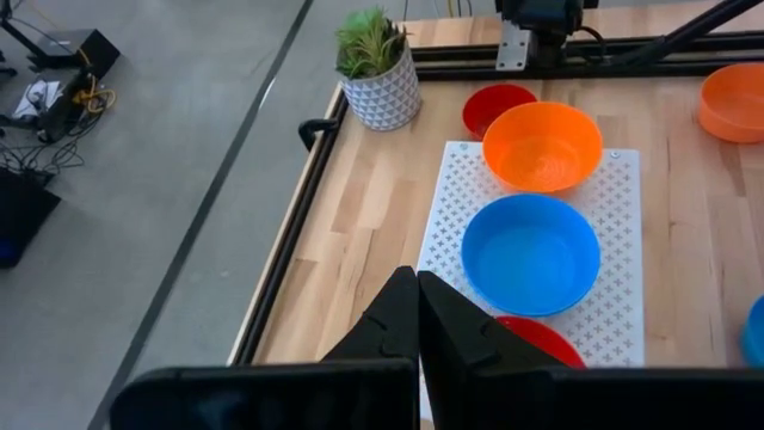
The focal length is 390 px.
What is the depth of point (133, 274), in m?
1.85
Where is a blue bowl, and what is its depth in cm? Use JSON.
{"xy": [529, 244], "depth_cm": 39.2}
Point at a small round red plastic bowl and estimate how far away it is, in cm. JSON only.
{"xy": [503, 96], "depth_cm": 64.8}
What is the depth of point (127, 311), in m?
1.75
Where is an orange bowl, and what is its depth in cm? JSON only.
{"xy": [542, 142], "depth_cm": 45.0}
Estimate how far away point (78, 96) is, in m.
2.60
